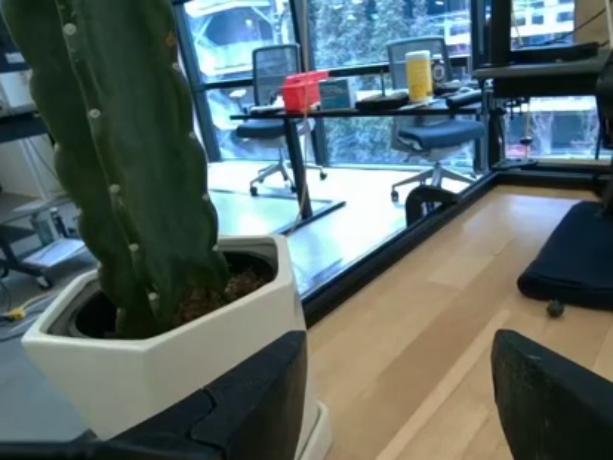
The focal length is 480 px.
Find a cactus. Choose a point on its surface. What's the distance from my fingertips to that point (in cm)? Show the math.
Where the fingertips would meet: pixel (404, 354), depth ≈ 11.0 cm
Cactus: pixel (96, 45), depth ≈ 19.3 cm
Forward = object depth - fingertip depth = 19.3 - 11.0 = 8.3 cm
Right of the fingertips ≈ -11.7 cm
Down from the fingertips ≈ -11.1 cm
Total distance = √(forward² + right² + down²) = √(8.3² + (-11.7)² + (-11.1)²) = 18.1 cm
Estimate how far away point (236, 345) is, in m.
0.24
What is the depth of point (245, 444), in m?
0.07
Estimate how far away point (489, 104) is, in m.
1.18
